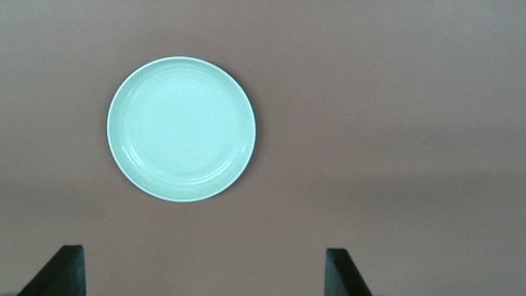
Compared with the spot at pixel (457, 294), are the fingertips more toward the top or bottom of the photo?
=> top
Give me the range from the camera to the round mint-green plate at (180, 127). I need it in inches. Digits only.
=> 22.2
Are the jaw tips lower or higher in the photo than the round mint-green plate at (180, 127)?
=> lower
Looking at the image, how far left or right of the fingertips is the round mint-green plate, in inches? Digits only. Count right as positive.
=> -2.4
